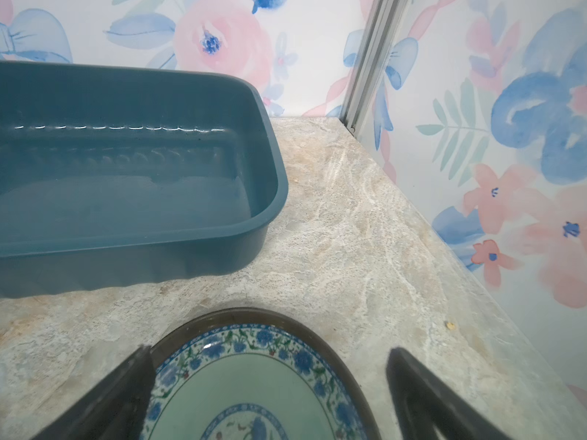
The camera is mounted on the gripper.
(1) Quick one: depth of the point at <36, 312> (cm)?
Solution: 16.0 cm.
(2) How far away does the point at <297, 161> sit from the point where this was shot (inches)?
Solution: 13.3 in.
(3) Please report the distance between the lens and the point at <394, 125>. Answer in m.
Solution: 0.395 m.
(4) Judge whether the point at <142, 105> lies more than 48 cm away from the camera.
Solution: No.
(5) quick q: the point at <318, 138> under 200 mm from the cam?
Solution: No.
